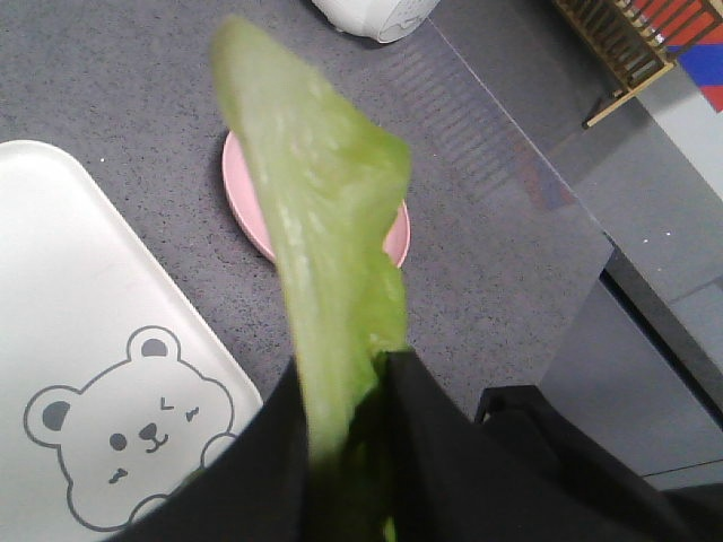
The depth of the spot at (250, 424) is 8.9cm.
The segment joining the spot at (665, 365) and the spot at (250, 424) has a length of 98.6cm.
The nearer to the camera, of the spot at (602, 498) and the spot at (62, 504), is the spot at (602, 498).
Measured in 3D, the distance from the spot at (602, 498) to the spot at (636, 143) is 113.9cm.
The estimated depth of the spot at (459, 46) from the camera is 90.2cm.
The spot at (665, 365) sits 90.7cm from the camera.
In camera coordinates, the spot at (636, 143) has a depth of 113.5cm.
